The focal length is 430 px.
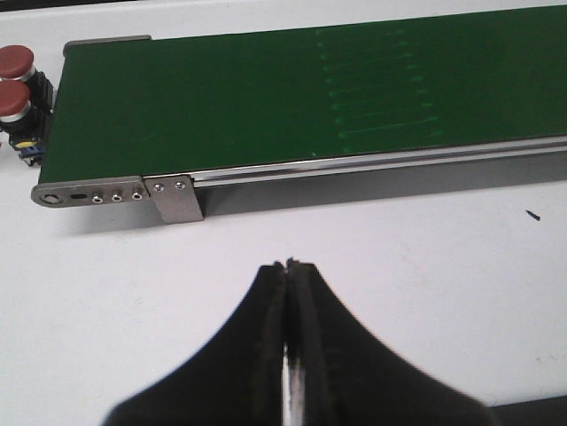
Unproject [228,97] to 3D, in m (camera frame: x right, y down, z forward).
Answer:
(-0.047, -0.080, 0.363)

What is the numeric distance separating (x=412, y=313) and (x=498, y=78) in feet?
0.688

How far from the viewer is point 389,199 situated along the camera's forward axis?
0.392 meters

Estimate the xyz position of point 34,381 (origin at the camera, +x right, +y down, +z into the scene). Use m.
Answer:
(-0.178, 0.134, 0.313)

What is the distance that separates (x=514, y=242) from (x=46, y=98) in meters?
0.437

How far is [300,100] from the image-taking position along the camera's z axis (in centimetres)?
36.0

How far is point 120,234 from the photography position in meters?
0.374

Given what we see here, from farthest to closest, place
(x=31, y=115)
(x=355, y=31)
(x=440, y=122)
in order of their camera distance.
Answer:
(x=355, y=31)
(x=31, y=115)
(x=440, y=122)

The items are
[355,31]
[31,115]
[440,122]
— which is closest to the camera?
[440,122]

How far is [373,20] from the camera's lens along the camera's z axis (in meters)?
0.518

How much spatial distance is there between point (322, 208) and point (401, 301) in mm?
103

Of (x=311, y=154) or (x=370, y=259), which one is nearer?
(x=311, y=154)

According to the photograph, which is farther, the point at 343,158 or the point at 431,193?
the point at 431,193

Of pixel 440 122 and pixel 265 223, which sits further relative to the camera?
pixel 265 223

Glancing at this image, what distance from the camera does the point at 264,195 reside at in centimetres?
39.5

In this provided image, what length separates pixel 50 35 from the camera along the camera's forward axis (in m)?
0.508

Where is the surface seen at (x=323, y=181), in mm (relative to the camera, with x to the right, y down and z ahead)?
(37, -11, 403)

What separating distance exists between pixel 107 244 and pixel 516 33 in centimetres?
40.9

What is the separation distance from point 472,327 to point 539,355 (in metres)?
0.049

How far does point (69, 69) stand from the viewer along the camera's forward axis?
380mm

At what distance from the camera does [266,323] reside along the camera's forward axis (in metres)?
0.087

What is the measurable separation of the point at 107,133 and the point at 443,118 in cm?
26.6

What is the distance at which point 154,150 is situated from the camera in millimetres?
334
